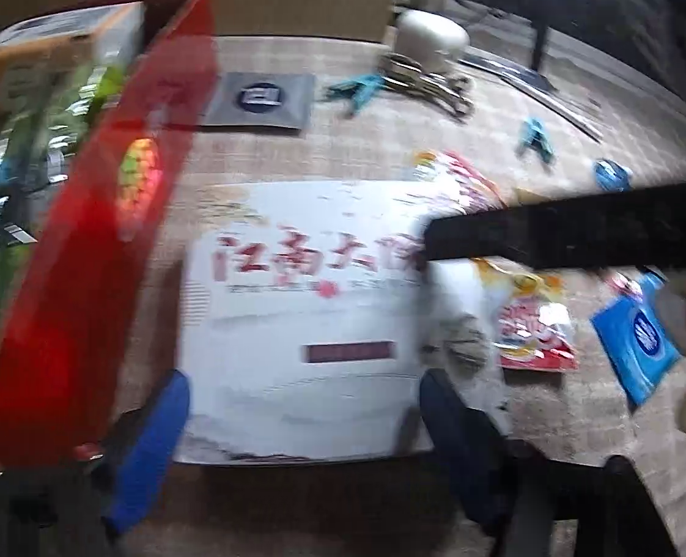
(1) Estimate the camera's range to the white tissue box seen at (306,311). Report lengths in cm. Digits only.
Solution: 13.5
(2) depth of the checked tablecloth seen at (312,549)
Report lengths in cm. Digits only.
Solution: 12.3
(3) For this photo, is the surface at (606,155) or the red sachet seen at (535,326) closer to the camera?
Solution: red sachet seen at (535,326)
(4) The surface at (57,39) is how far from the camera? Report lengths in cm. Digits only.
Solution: 12.8
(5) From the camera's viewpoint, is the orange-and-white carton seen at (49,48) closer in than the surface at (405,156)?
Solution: yes
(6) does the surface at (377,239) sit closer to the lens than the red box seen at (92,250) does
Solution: no
